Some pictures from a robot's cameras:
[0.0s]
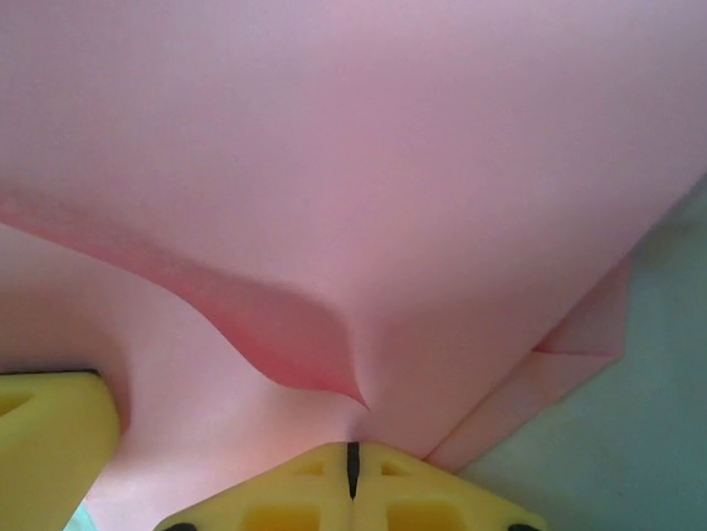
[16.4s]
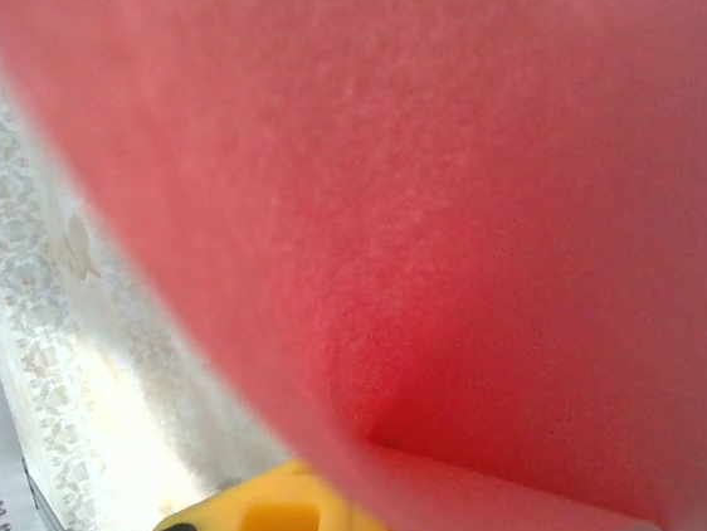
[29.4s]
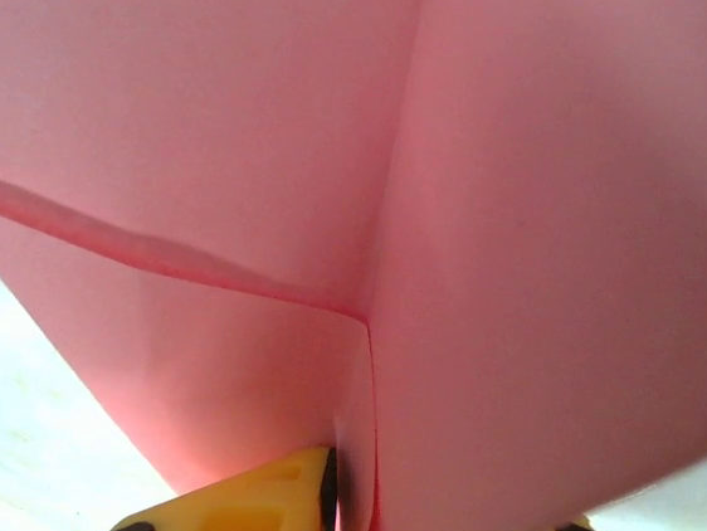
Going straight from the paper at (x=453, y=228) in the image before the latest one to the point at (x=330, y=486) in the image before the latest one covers 4.3 cm.
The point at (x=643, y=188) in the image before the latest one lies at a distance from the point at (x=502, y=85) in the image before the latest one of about 2.1 cm.
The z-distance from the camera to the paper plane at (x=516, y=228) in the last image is 5.7 cm.
